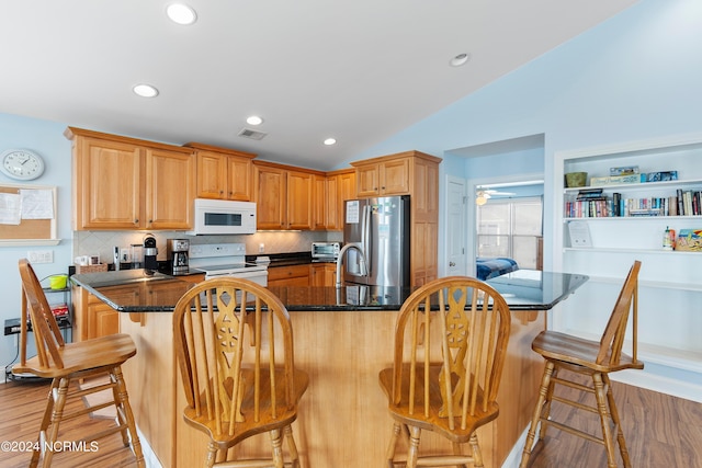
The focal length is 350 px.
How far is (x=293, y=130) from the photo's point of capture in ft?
13.8

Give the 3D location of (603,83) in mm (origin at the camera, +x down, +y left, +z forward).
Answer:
(-1376, -2314, 3213)

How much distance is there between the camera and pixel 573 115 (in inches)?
134

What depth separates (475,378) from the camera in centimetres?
121

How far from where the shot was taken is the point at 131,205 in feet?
11.6

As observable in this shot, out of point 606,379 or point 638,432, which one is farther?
point 638,432

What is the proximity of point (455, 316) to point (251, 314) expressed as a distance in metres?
0.82

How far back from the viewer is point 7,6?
80.5 inches

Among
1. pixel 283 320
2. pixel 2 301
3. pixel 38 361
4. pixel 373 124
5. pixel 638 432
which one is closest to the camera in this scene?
pixel 283 320

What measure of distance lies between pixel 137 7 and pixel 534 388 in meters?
3.41

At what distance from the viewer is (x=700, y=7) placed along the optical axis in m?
2.77

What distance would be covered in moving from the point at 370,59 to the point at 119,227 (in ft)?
9.42

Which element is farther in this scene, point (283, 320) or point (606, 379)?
point (606, 379)

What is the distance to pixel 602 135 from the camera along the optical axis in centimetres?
324

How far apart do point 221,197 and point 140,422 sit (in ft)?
8.77

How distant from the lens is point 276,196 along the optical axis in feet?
15.8

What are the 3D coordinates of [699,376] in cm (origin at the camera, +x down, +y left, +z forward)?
(112, -275, 277)

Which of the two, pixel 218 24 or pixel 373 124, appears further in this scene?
pixel 373 124

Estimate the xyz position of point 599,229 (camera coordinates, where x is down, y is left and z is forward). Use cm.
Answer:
(-4, -242, 341)

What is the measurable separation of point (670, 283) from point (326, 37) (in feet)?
11.5

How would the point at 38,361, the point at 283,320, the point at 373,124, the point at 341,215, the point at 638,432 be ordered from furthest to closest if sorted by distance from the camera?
the point at 341,215 > the point at 373,124 > the point at 638,432 > the point at 38,361 > the point at 283,320

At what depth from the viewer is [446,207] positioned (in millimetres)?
4391

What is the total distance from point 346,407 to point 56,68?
10.1 ft
